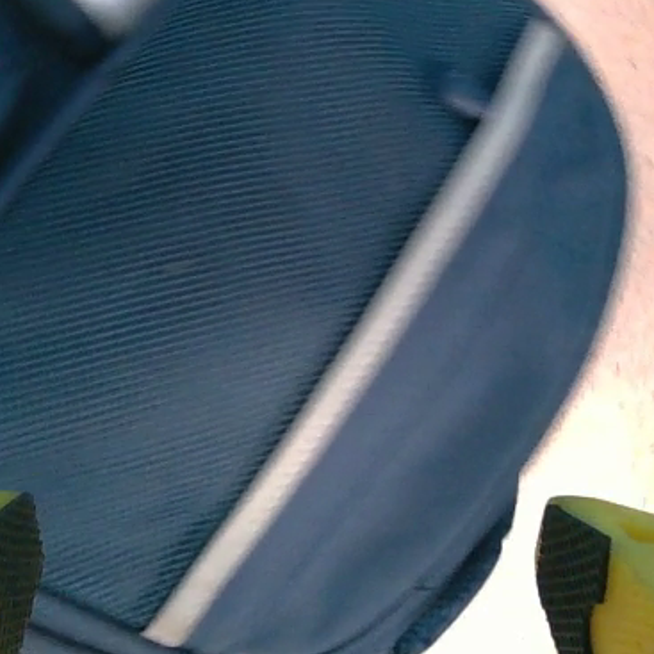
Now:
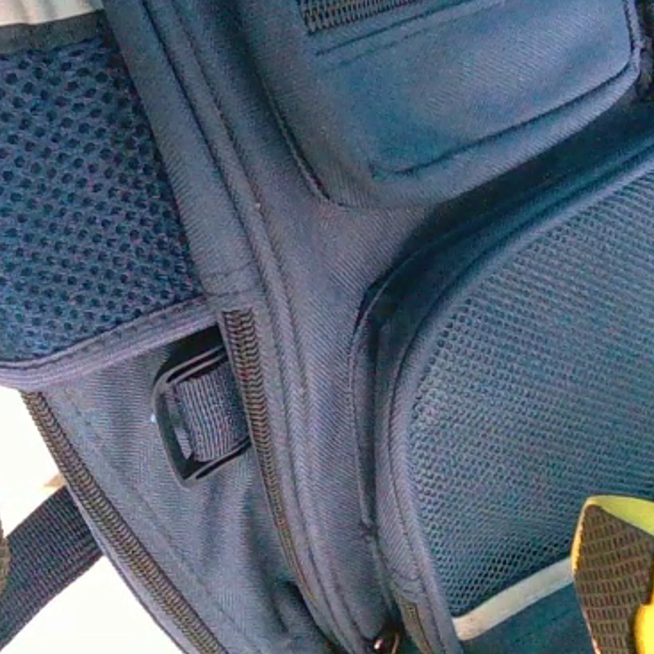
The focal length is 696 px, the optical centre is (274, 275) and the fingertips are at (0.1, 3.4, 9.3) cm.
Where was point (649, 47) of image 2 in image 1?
[29, 34]
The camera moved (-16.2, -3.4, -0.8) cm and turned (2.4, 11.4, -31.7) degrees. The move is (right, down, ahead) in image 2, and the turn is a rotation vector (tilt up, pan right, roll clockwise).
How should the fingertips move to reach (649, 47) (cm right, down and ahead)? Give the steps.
Same point in image 1: (29, 34)
Lens distortion: small
With the camera's turn undone = (29, 34) rotated by (-2.4, -11.4, 31.7) degrees = (45, -87)
Shift in x = 45 − 649 = -604 px
Pixels from centre = 45 − 274 = -229 px
Depth = (focal length × move right − pixels from centre × move ahead) / shift = (696 × (-16.2) − (-229) × (-0.8)) / (-604) = (-11275.2 − 183.2) / (-604) = -11458.4 / (-604) = 19.0 cm
Right of the camera ≈ 10.4 cm
Down from the camera ≈ -6.3 cm
Offset = (right, down, depth) − fingertips = (10.4, -6.3, 19.0) − (0.1, 3.4, 9.3) = (10.3, -9.7, 9.7) cm
If I closed now, would that point be between the fingertips? no
